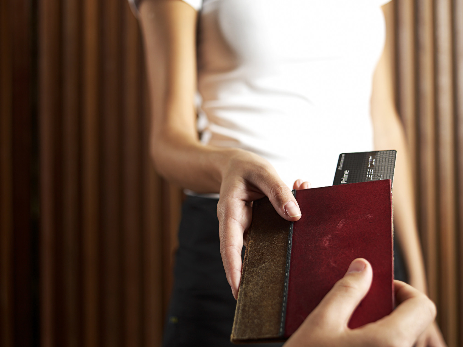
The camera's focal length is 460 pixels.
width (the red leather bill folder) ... 5.1 inches
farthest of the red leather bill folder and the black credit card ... the black credit card
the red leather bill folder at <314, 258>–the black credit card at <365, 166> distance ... 4.2 inches
